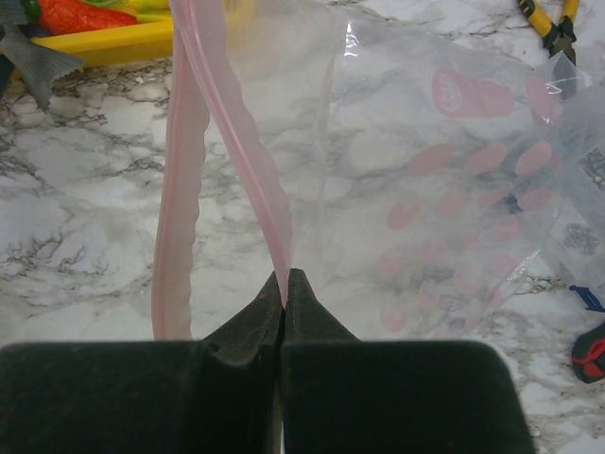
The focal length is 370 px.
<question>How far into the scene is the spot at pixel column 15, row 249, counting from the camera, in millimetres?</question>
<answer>378mm.</answer>
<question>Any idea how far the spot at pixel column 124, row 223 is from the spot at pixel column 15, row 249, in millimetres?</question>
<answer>115mm.</answer>
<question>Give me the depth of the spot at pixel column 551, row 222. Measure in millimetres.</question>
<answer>380mm.</answer>
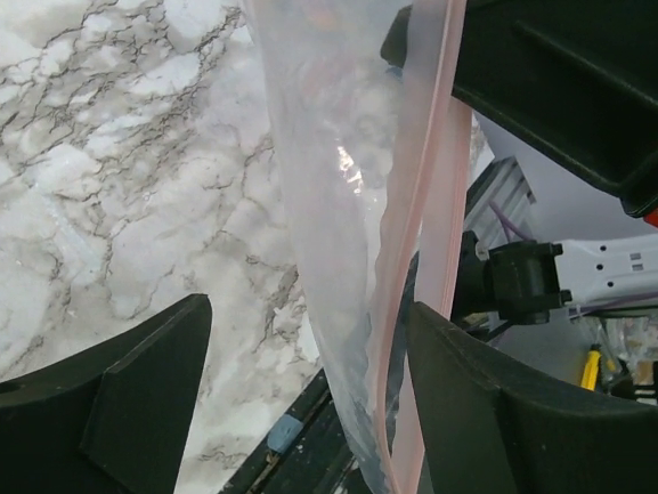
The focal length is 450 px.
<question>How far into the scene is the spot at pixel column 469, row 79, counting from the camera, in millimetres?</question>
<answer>130mm.</answer>
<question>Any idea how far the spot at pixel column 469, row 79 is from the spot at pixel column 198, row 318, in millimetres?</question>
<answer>103mm.</answer>
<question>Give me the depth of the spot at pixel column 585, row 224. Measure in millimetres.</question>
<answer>741mm.</answer>
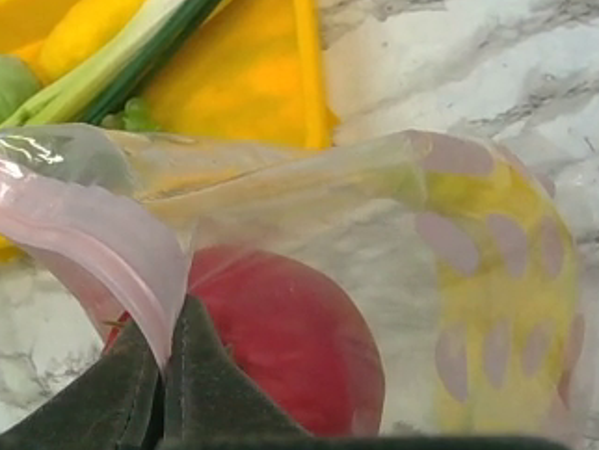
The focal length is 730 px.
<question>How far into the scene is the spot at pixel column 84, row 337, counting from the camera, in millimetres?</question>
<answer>560mm.</answer>
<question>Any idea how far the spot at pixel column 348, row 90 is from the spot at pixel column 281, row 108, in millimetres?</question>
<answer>52mm.</answer>
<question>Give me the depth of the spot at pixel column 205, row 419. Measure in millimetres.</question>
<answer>86mm.</answer>
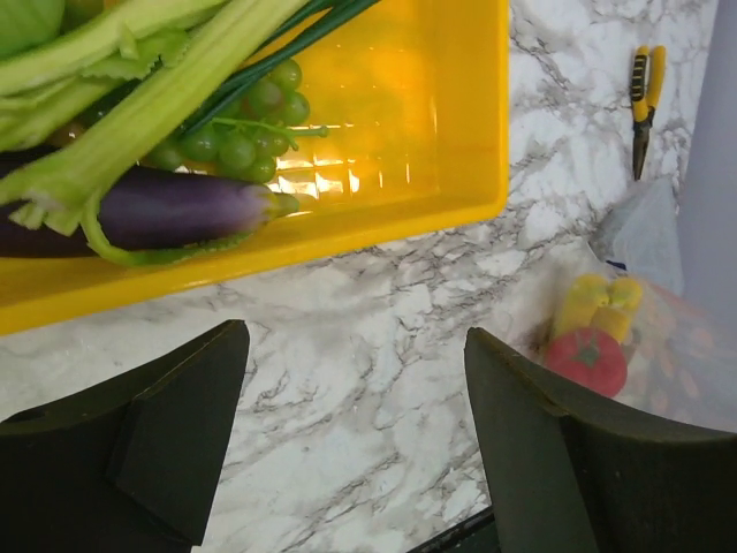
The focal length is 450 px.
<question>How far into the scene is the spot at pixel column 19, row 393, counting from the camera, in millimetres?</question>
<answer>229mm.</answer>
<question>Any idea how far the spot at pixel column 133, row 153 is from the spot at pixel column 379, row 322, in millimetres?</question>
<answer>235mm.</answer>
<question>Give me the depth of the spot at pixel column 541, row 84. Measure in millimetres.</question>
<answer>442mm.</answer>
